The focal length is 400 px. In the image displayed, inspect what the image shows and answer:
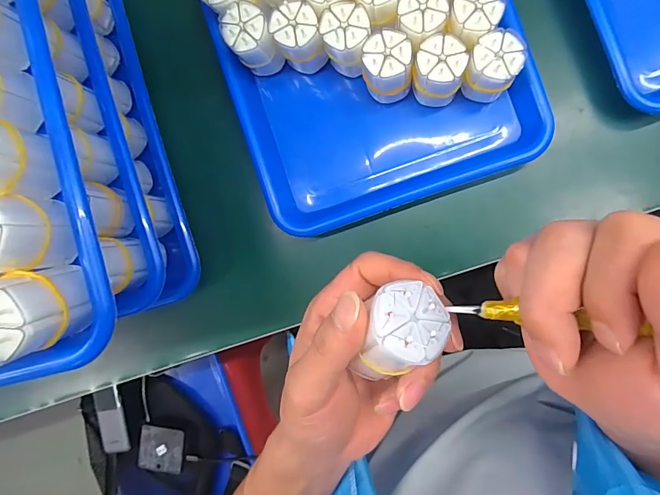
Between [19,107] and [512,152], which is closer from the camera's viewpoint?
[19,107]

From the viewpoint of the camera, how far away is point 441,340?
7.16 inches

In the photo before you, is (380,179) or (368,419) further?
(380,179)

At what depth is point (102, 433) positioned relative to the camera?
2.466ft

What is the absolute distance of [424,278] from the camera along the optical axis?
198mm

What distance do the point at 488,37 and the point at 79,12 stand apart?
298mm

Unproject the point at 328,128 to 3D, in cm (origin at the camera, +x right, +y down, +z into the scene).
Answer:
(0.0, -11.4, 37.0)

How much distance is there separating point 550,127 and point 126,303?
35.0 centimetres

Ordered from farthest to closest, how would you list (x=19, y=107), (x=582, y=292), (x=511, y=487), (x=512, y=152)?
(x=512, y=152)
(x=511, y=487)
(x=19, y=107)
(x=582, y=292)

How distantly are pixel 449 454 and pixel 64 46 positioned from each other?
42.1 centimetres

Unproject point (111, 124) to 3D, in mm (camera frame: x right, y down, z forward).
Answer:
(-155, -90, 296)

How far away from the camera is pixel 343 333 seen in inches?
7.43

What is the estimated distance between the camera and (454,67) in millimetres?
280

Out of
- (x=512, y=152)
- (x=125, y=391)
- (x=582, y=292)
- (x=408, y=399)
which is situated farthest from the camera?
(x=125, y=391)

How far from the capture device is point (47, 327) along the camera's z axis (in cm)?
21.1

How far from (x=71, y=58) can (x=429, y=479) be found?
404 mm

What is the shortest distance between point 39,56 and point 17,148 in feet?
0.182

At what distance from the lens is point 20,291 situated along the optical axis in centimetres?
20.3

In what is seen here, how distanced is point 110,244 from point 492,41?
12.03 inches

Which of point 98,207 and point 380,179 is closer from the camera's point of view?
point 98,207

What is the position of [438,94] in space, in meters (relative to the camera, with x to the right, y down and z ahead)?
(0.088, -0.124, 0.306)

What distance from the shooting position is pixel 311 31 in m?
0.300

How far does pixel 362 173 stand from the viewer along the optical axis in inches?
14.67
